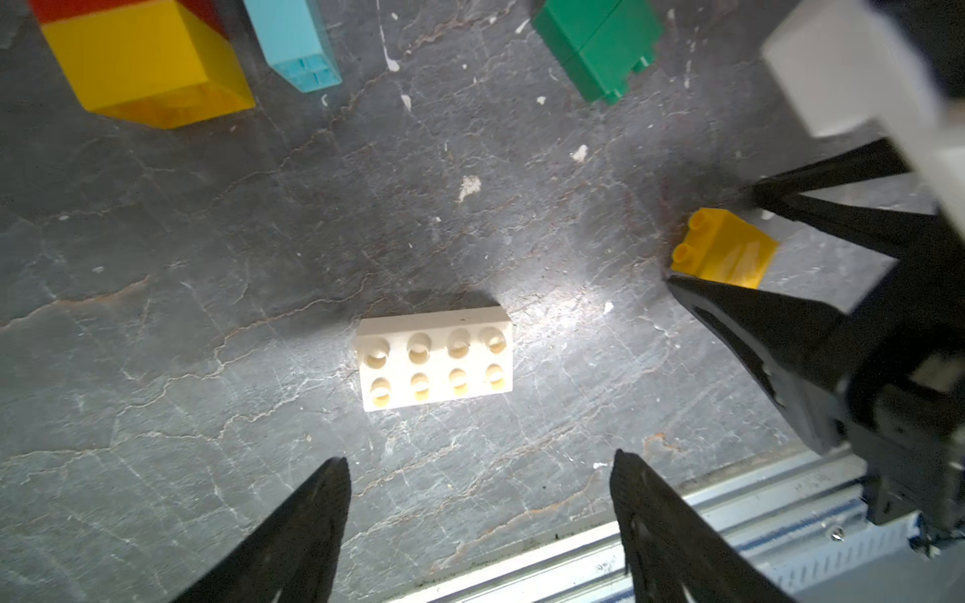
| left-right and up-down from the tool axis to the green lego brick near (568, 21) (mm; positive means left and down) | [-32, -114] |
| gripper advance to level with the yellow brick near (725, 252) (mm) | 86 |
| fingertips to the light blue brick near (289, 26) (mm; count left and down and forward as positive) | [54, -107, 52] |
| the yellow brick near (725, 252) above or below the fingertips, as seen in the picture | above |
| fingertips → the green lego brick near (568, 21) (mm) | 147 |
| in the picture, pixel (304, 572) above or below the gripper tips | below |
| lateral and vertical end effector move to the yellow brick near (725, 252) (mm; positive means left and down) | [-115, -31] |
